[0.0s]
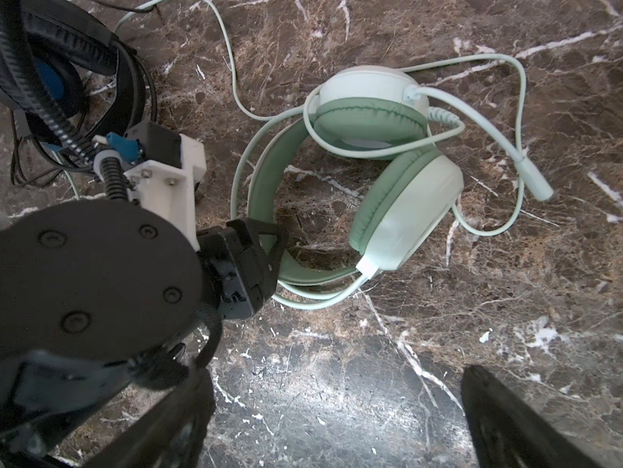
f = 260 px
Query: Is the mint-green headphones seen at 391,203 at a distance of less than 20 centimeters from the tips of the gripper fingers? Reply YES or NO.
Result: YES
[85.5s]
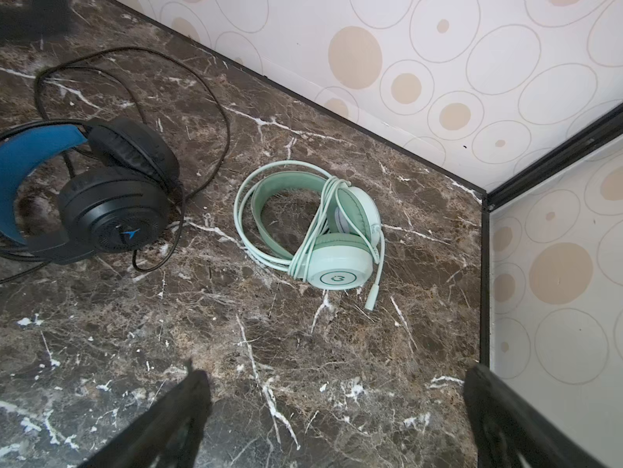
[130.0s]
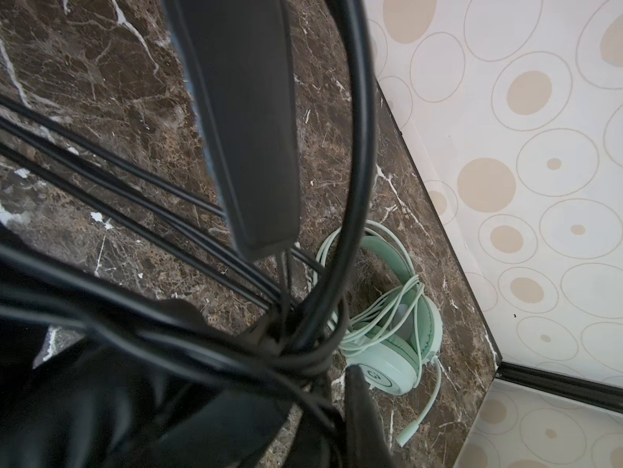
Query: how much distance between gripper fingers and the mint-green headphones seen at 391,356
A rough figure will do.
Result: 25 centimeters
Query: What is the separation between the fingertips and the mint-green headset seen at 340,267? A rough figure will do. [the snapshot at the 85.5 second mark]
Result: 24 centimeters
